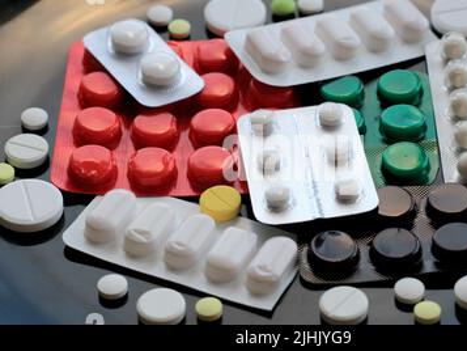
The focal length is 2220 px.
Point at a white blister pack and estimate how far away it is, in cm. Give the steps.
Location: (189, 248)
Edge pixels: (76, 219), (293, 274)
Apparent size = √((293 − 76)² + (274 − 219)²) = 224 px
True size ≈ 8.3 cm
Distance from the camera = focal length × true size ÷ apparent size = 2220 × 8.3 ÷ 224 = 82.3 cm
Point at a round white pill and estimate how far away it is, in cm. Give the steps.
Location: (161, 307)
Edge pixels: (138, 308), (185, 307)
Apparent size = √((185 − 138)² + (308 − 307)²) = 47 px
True size ≈ 1.7 cm
Distance from the camera = focal length × true size ÷ apparent size = 2220 × 1.7 ÷ 47 = 80.3 cm
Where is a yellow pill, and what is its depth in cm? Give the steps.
Location: (220, 203)
Edge pixels: (200, 202), (240, 203)
Apparent size = √((240 − 200)² + (203 − 202)²) = 40 px
True size ≈ 1.5 cm
Distance from the camera = focal length × true size ÷ apparent size = 2220 × 1.5 ÷ 40 = 83.2 cm
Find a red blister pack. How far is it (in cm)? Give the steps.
Location: (156, 134)
Edge pixels: (54, 149), (294, 97)
Apparent size = √((294 − 54)² + (149 − 97)²) = 246 px
True size ≈ 9.7 cm
Distance from the camera = focal length × true size ÷ apparent size = 2220 × 9.7 ÷ 246 = 87.5 cm
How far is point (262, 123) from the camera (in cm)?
85.7
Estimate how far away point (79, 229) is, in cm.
83.1
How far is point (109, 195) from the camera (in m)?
0.831
